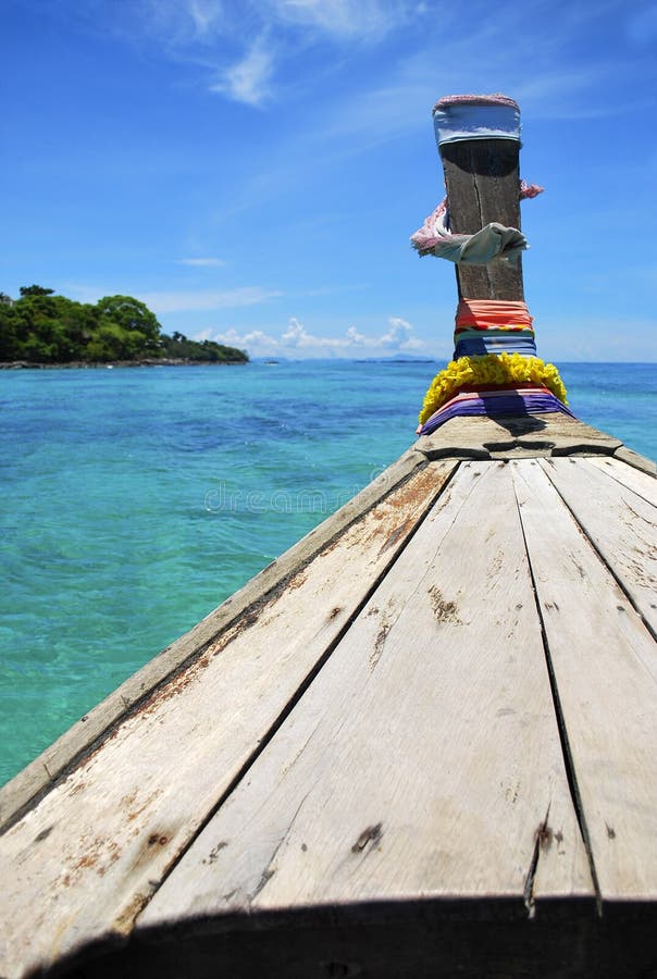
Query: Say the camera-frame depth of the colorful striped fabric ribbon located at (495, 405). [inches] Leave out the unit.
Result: 71.9
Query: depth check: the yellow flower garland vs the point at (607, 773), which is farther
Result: yellow flower garland
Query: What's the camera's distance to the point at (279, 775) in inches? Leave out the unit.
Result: 32.4
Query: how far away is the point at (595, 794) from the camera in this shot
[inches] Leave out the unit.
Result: 30.9
